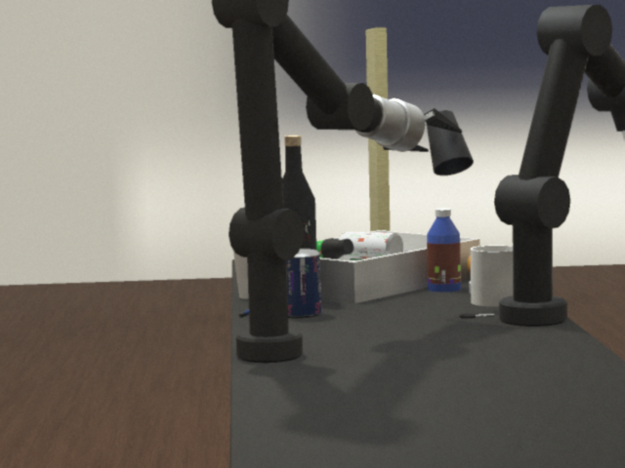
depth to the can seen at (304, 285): 240 cm.
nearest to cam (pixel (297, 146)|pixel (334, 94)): Pixel (334, 94).
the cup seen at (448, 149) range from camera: 243 cm.
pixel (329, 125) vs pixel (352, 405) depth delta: 45 cm.
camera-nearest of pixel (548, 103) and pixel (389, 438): Pixel (389, 438).
